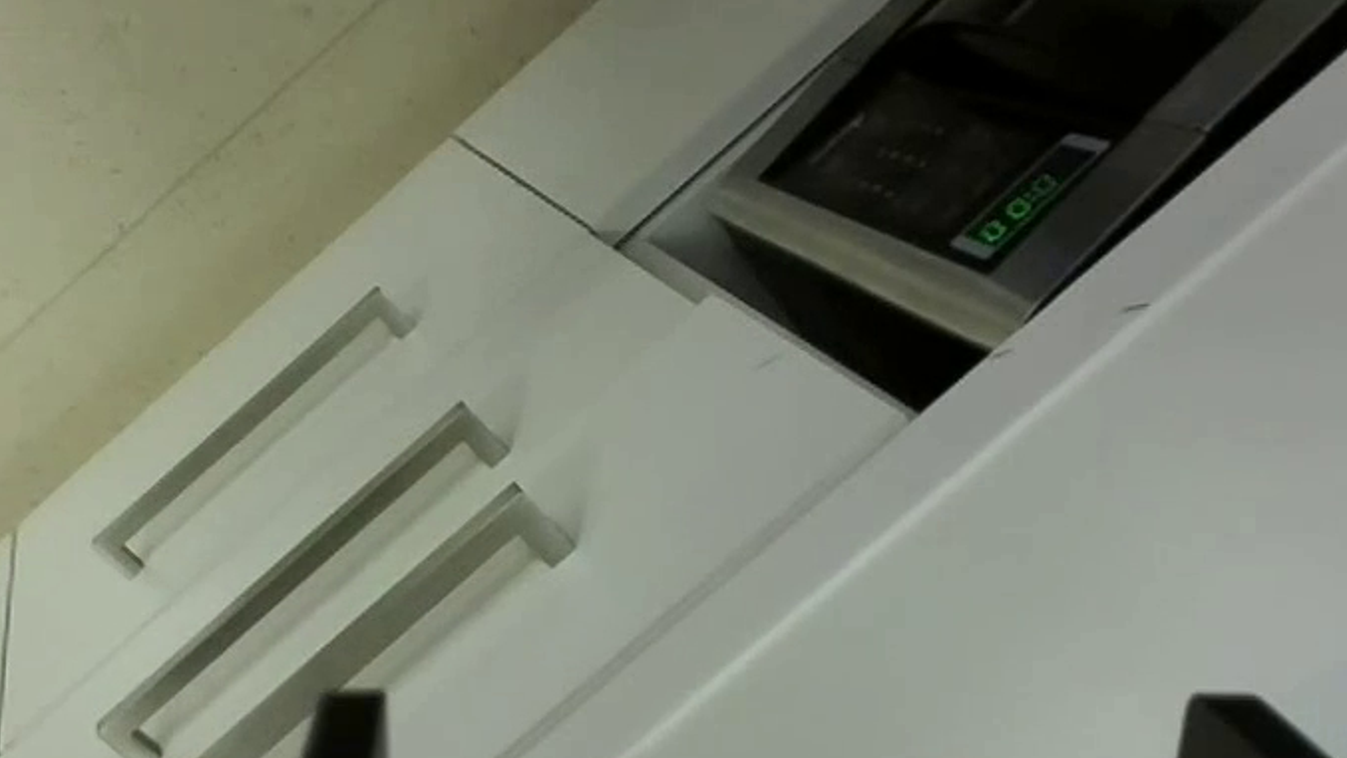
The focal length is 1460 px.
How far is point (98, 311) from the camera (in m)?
1.241
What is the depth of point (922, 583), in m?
0.444
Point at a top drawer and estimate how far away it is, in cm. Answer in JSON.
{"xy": [460, 235], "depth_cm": 96.9}
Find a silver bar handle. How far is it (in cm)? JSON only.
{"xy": [514, 518], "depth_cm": 53.0}
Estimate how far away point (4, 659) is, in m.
0.971
